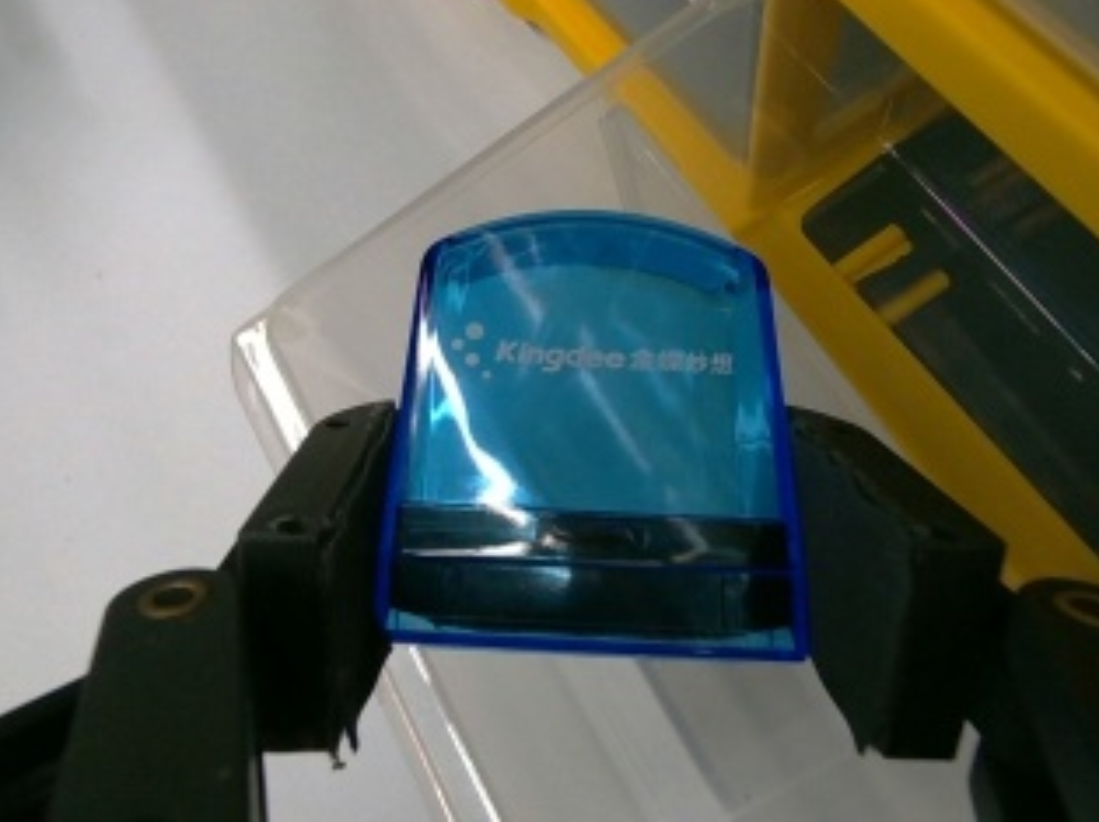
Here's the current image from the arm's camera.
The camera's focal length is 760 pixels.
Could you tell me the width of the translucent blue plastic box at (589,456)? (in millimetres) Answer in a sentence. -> The translucent blue plastic box at (589,456) is approximately 44 millimetres in width.
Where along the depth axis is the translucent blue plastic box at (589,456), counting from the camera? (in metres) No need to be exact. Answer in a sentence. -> From where the picture was taken, the translucent blue plastic box at (589,456) is about 0.08 metres away.
